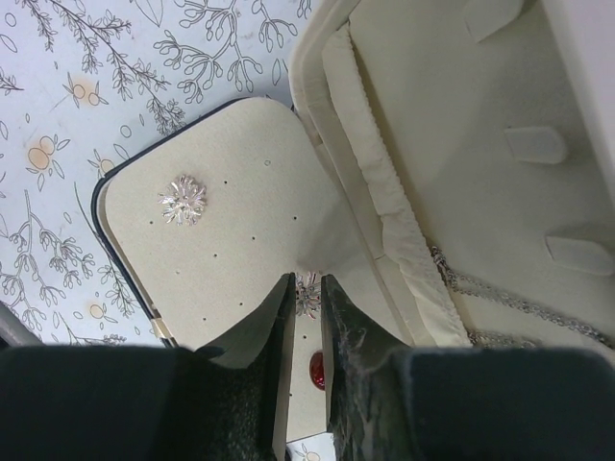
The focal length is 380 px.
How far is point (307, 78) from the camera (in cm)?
14.1
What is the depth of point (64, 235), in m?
0.217
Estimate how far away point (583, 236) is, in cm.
7.5
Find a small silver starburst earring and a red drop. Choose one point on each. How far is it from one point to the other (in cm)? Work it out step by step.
Small silver starburst earring: at (184, 197), depth ≈ 16.0 cm
Red drop: at (317, 365), depth ≈ 16.9 cm
Difference across the image ≈ 9.4 cm
Depth difference = 16.9 - 16.0 = 0.9 cm
Straight-line distance = √(difference across the image² + depth difference²) = √(9.4² + 0.9²) = 9.4 cm
